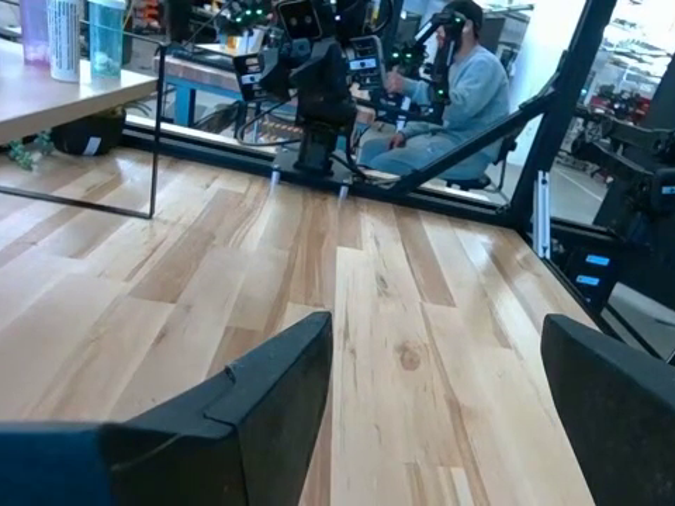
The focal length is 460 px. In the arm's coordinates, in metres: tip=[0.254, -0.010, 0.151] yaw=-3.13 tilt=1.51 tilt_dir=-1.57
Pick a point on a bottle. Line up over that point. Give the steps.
Bottle: at (59, 49)
Spot straight below the gripper: below the picture
Gap right in the picture ≈ -0.269 m
Gap up in the picture ≈ 0.260 m
Picture right, in the arm's axes = (cos(yaw), sin(yaw)) = (cos(-3.13), sin(-3.13)) = (-1.000, -0.012)
Picture up, in the arm's axes = (-sin(yaw), cos(yaw)) = (0.012, -1.000)
Move = gap right × picture right + gap up × picture up = -0.269 × (-1.000, -0.012) + 0.260 × (0.012, -1.000) = (0.272, -0.257) m
Target = tip + move = (0.254, -0.010) + (0.272, -0.257) = (0.526, -0.267) m
Length of the move = √(0.272² + (-0.257)²) = 0.374 m
Lined up to begin with (within 0.02 m)? 0.374 ≥ 0.02, so no
